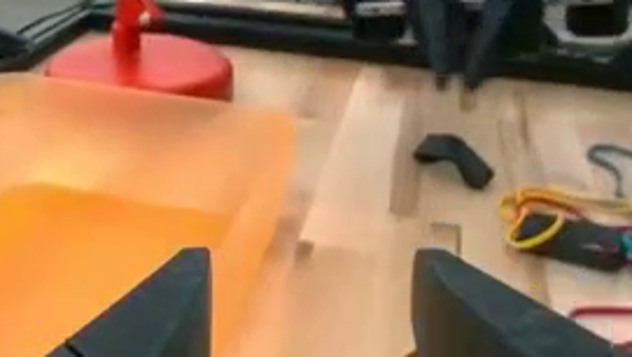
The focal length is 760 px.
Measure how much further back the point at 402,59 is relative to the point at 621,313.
about 31.1 centimetres
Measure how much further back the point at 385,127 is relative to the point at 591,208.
about 9.2 centimetres
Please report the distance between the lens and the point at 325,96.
about 61.6 centimetres
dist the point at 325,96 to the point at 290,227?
about 20.9 centimetres
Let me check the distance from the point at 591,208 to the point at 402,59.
about 26.7 centimetres
